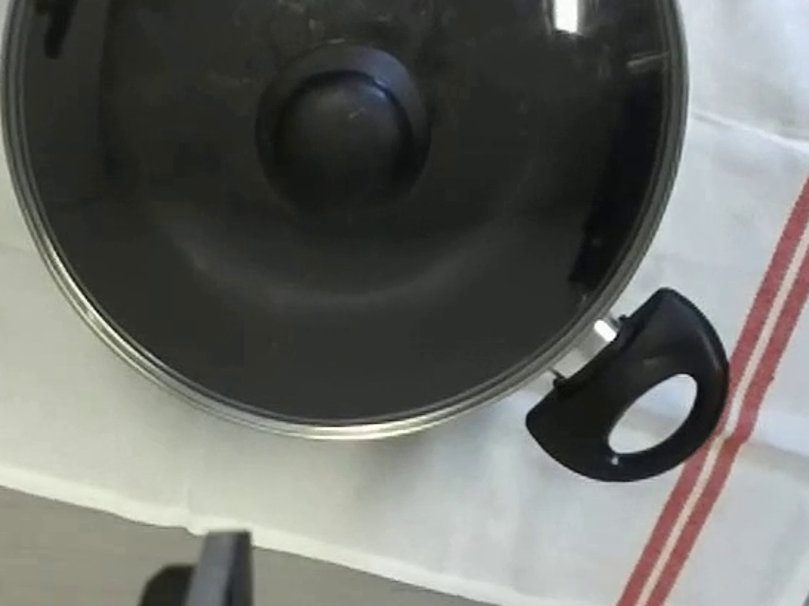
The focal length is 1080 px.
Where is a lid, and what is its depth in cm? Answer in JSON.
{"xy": [348, 111], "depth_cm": 33.5}
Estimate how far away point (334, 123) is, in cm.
33.6
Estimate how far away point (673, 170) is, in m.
0.383
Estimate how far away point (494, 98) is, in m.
0.418
